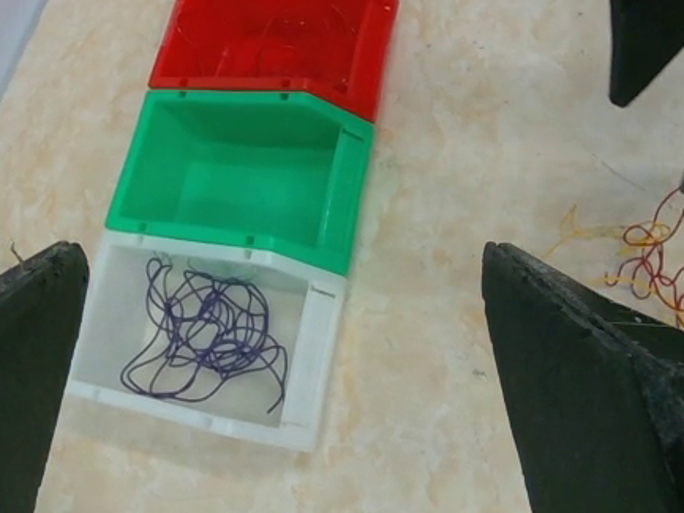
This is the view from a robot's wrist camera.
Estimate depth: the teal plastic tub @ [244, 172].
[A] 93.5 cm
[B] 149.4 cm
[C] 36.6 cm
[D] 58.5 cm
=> [D] 58.5 cm
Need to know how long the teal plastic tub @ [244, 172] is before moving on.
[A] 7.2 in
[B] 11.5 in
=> [A] 7.2 in
